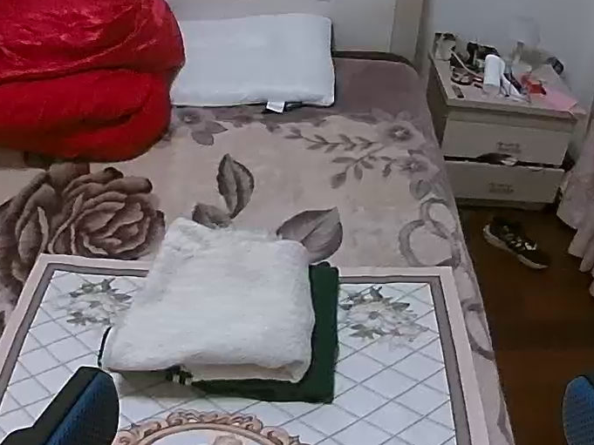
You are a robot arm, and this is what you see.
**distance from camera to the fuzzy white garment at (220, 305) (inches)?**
Around 30.1 in

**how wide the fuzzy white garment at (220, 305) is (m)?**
Around 0.271 m

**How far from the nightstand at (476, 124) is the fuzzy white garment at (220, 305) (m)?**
Around 1.119 m

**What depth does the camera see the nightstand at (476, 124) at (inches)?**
Around 63.8 in

